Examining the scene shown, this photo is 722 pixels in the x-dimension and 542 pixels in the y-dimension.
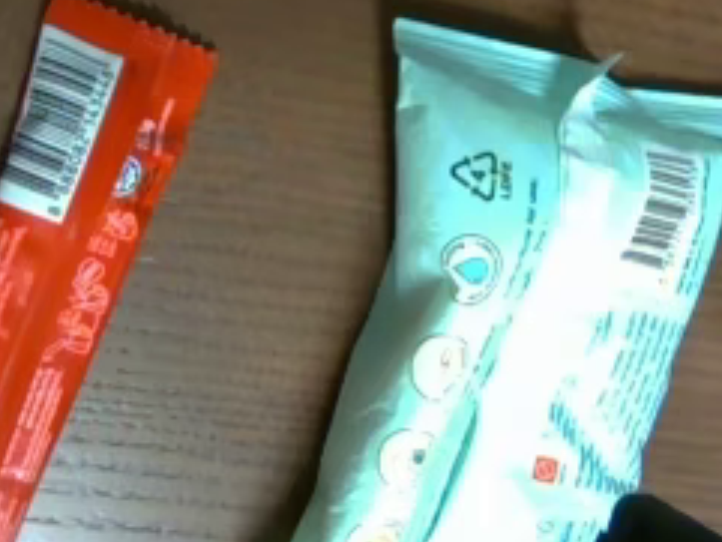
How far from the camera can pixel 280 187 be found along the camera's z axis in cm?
19.6

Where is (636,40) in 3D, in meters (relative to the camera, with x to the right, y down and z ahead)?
(0.058, -0.050, 0.219)

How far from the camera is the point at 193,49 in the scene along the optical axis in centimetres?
17.8

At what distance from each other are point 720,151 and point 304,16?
91 mm

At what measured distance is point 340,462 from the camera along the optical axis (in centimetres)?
19.8

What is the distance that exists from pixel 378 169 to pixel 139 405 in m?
0.07

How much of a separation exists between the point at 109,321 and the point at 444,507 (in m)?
0.08

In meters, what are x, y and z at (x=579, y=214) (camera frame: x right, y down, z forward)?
(0.040, -0.011, 0.195)

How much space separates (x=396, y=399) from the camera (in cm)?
18.9

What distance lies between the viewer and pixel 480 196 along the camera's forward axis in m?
0.18

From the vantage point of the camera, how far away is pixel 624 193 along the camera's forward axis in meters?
0.20

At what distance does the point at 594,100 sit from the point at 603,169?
1.5cm

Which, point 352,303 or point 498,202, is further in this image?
point 352,303

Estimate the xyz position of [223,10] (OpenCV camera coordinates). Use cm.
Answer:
(-2.6, -5.0, 18.3)

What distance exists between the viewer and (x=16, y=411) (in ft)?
0.59

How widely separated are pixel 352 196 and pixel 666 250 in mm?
63

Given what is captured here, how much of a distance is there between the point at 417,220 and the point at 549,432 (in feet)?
0.18

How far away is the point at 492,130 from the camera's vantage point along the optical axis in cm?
18.6

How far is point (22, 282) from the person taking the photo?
0.566 ft

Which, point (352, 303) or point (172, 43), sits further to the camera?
point (352, 303)
